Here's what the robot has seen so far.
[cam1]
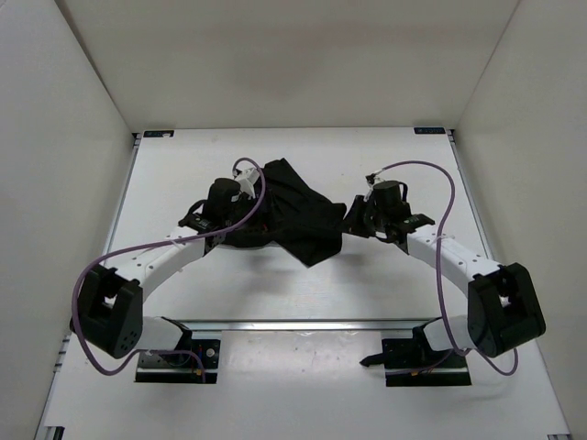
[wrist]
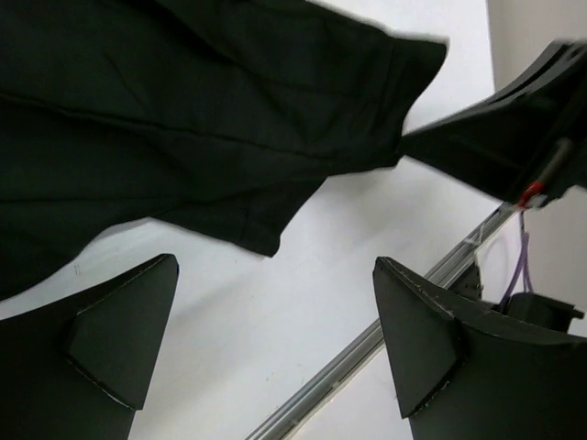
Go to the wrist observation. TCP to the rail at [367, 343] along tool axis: 76 millimeters
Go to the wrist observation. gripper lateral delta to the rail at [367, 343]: right by 99 millimeters
